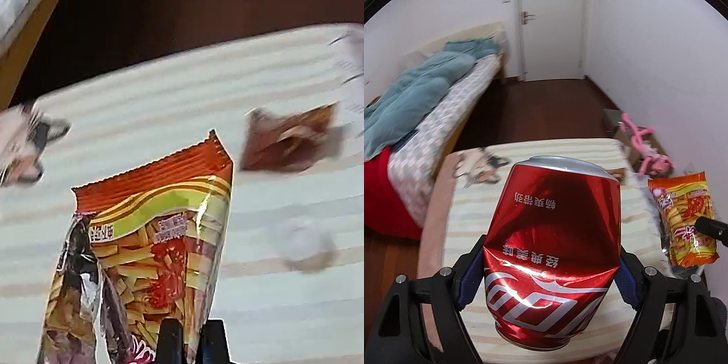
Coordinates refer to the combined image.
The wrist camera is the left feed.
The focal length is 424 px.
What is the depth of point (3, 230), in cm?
44.8
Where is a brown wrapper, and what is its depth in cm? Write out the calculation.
Pixel: (290, 140)
Endpoints: (286, 115), (286, 171)
Apparent span = 171 - 115 = 56 px
Physical span ~ 4.9 cm
Distance = focal length * physical span / apparent span = 424 * 4.9 / 56 = 37.1 cm
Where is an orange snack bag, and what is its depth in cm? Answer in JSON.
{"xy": [153, 252], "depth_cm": 13.2}
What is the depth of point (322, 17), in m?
1.092
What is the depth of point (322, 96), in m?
0.383
